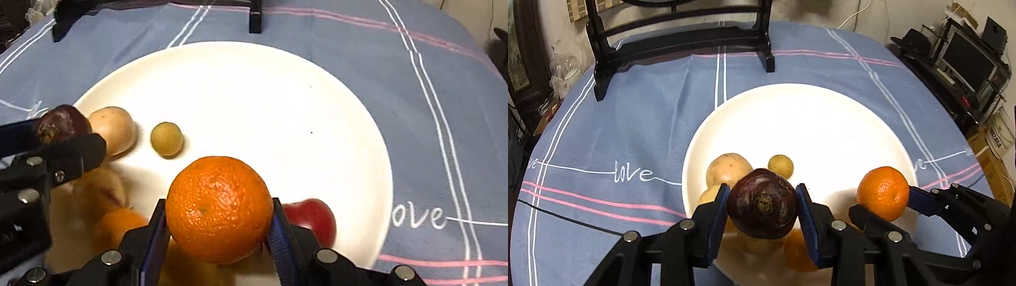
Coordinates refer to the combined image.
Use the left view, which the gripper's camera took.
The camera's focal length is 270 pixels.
### What's the distance to the orange at 220,209 from the camera position? Round it.
9 cm.

### Work out how far the red fruit at 314,217 is from the camera's viewpoint. Round it.
13 cm.

### So how far away from us is the dark purple fruit at 62,123 in this picture? Round it.
13 cm.

